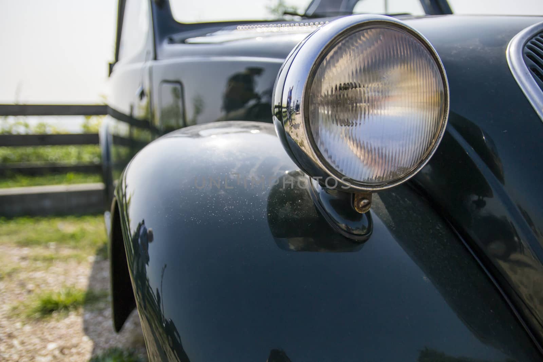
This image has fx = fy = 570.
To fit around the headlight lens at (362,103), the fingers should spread 17.5 centimeters.
